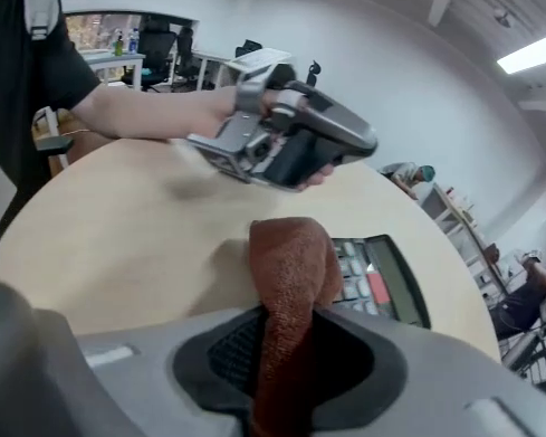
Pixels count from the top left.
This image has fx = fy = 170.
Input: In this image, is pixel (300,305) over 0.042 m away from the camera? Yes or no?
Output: Yes
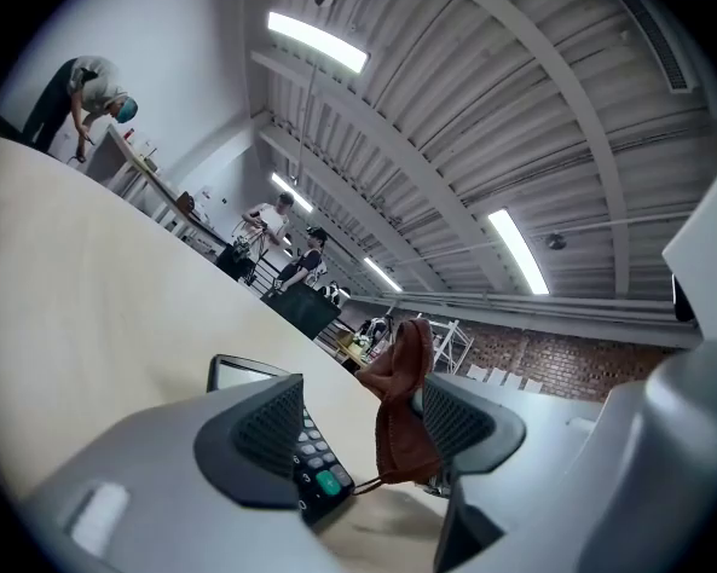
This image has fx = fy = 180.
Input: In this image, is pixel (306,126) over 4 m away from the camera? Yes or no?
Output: No
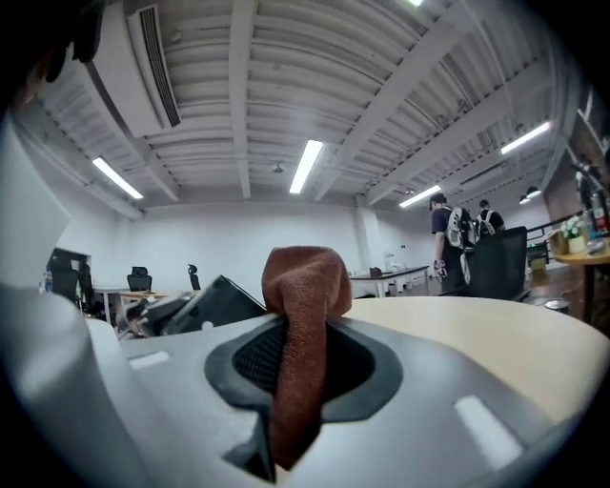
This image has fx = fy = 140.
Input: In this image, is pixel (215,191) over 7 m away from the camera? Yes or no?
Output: No
